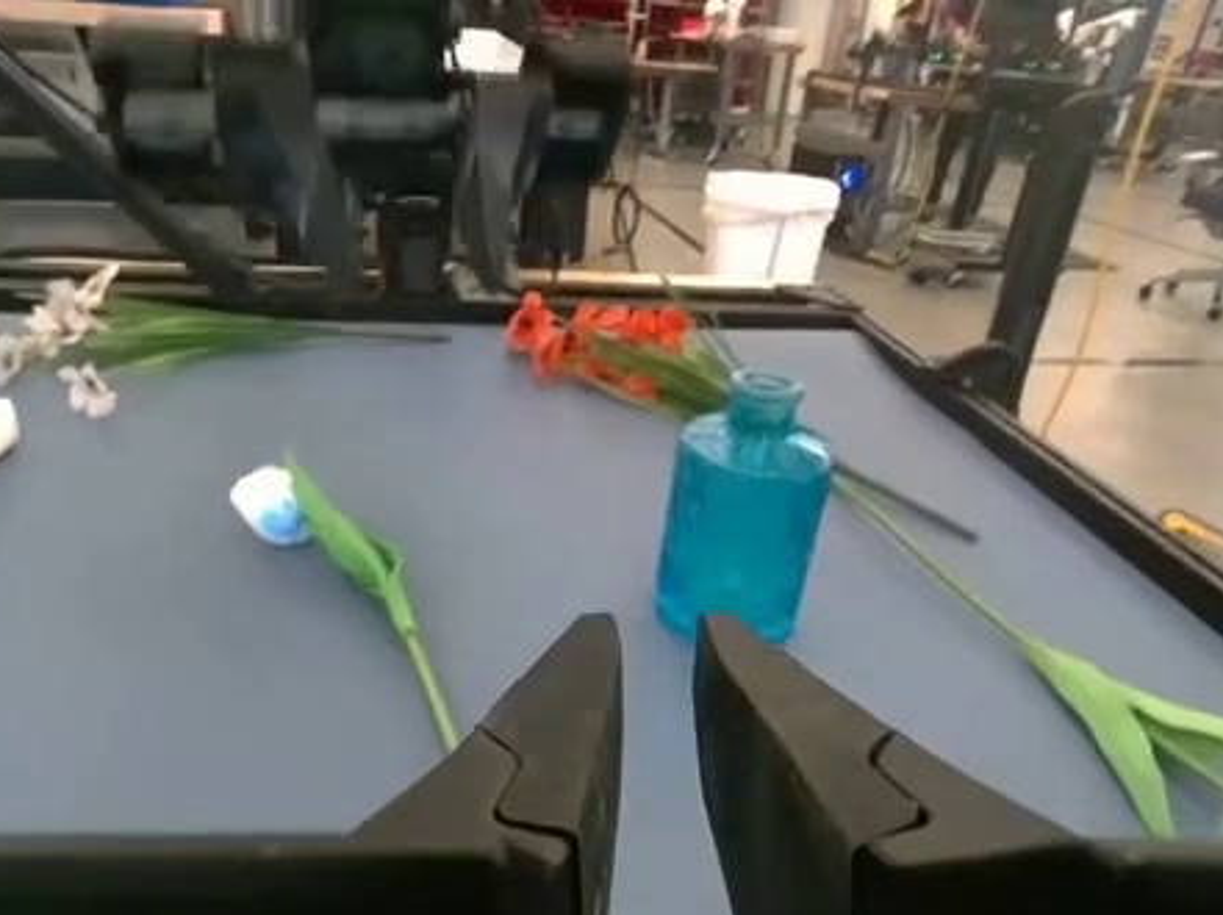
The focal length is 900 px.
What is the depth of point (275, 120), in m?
0.290
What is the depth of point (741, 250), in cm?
310.9
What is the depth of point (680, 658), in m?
0.370
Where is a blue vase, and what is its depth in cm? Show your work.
Location: (750, 461)
Edges: (673, 494), (818, 518)
Size in the image = sqrt((818 - 673)^2 + (518 - 494)^2) = 147 px
Physical size ≈ 5.9 cm
Depth = focal length * physical size / size in the image = 900 * 5.9 / 147 = 36.1 cm
